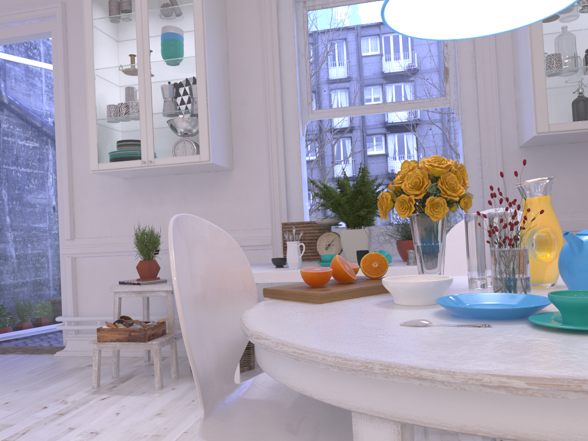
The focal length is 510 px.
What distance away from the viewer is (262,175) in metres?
3.38

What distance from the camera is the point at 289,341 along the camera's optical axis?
2.47 ft

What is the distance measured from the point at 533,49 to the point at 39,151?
4.00 meters

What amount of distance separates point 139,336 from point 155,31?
1829mm

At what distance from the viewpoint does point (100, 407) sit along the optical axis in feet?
8.00

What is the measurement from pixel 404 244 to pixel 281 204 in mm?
1095

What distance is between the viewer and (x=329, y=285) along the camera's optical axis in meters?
1.29

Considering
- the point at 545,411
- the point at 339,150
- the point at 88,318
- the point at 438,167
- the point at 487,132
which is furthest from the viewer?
the point at 339,150

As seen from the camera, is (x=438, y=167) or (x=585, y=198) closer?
(x=438, y=167)

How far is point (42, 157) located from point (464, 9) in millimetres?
4021

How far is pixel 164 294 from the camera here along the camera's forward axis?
2912 millimetres

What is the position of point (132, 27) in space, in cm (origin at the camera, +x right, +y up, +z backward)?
(-100, 120, -317)

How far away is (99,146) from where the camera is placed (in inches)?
126

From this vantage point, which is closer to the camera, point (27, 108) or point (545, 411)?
point (545, 411)

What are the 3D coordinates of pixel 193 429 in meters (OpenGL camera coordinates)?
(-0.41, -0.86, -2.10)

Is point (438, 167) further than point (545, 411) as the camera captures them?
Yes

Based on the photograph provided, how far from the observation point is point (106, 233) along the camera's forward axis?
3628mm

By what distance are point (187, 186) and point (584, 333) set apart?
3040mm

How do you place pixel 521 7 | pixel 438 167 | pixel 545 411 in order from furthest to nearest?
pixel 521 7 → pixel 438 167 → pixel 545 411

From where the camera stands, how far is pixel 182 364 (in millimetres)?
3204

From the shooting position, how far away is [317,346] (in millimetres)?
711

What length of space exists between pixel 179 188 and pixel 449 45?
2.02 metres

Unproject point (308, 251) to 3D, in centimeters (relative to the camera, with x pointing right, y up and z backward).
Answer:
(8, -18, -299)
